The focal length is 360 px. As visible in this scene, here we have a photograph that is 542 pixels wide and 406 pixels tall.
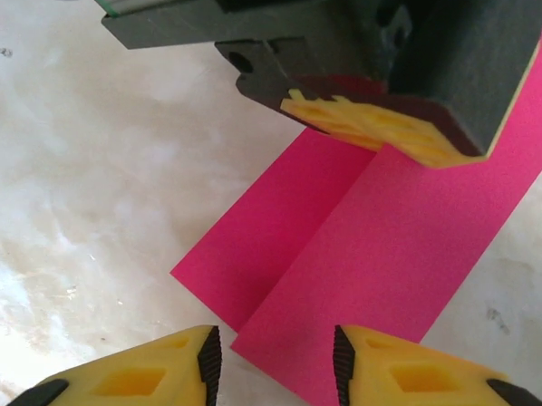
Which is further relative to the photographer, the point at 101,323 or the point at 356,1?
the point at 101,323

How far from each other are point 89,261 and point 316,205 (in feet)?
0.294

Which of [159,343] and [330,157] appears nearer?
[159,343]

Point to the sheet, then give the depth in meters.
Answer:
[375,249], 0.133 meters

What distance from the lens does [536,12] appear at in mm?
69

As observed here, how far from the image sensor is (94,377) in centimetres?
6.6

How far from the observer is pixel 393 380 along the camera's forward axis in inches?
2.48

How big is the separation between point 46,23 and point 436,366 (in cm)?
17.6

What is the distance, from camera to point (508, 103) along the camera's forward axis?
7.4 cm

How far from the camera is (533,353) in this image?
157 mm

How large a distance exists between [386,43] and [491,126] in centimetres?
3.7

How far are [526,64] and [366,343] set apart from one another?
0.069 metres

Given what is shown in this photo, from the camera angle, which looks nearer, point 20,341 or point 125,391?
point 125,391

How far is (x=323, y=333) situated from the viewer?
13.4cm

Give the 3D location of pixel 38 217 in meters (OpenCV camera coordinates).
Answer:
(-0.085, 0.006, 0.131)

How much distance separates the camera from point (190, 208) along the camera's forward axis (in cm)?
14.1

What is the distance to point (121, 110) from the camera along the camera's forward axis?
0.142 meters

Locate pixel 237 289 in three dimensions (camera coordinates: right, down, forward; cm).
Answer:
(-1.3, 3.3, 13.7)
